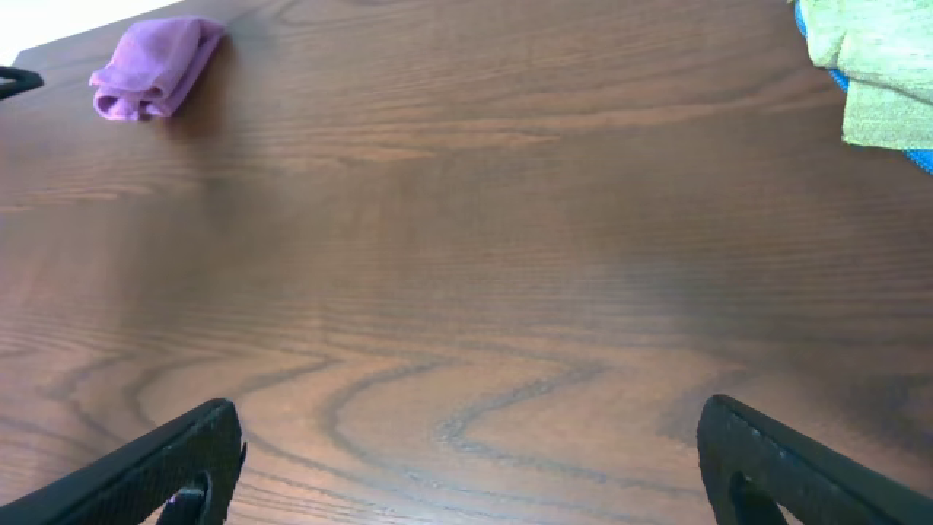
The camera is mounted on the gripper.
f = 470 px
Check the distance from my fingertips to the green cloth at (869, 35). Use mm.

355

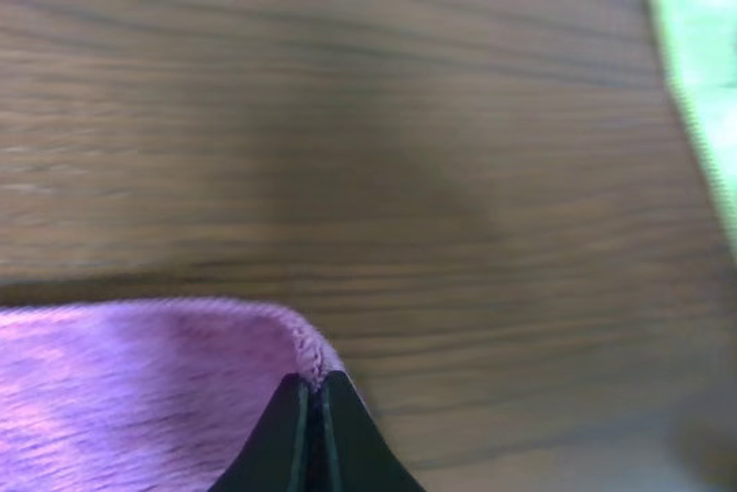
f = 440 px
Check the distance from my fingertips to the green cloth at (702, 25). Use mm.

283

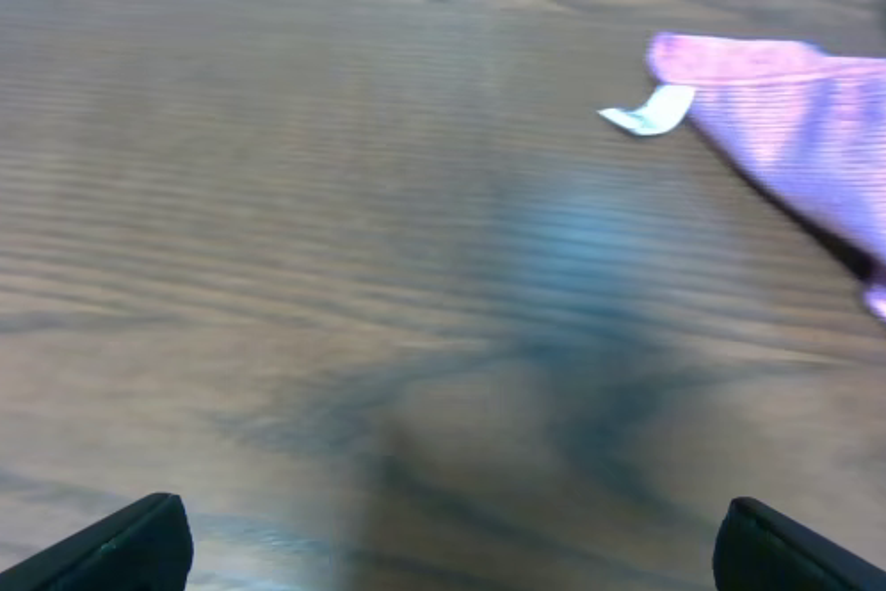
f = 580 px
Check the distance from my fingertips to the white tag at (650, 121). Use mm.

217

